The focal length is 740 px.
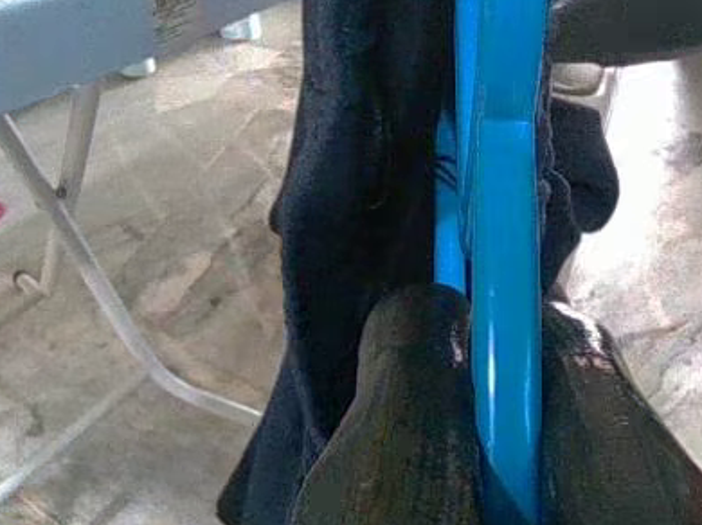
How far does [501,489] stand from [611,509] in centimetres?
1.1

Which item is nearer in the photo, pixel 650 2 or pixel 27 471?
pixel 650 2

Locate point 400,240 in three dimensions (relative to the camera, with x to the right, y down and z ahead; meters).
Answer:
(0.009, -0.004, 0.123)

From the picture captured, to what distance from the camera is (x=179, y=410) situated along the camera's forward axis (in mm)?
1037

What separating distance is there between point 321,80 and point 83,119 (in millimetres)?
715

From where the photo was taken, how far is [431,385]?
0.223 feet

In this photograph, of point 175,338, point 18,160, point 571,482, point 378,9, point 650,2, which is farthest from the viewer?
point 175,338

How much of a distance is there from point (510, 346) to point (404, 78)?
0.205ft

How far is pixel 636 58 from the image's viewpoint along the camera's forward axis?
0.17 metres

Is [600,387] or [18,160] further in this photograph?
[18,160]

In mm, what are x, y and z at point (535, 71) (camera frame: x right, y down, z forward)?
(19, -19, 73)

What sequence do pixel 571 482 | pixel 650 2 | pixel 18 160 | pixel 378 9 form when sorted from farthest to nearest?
1. pixel 18 160
2. pixel 650 2
3. pixel 378 9
4. pixel 571 482

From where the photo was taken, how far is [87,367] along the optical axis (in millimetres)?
1092

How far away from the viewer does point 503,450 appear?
0.06 meters

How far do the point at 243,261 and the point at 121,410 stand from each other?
0.35 meters

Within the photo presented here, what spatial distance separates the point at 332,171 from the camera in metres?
0.12

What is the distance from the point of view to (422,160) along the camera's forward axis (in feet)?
0.39

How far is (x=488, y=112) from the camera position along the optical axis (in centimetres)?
7.4

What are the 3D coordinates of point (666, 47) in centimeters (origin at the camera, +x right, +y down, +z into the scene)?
(7.6, -5.2, 16.9)

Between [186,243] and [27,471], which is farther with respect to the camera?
[186,243]

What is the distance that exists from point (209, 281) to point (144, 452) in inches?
13.25

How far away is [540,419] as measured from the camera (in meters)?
0.07

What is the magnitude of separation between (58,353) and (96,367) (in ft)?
0.21
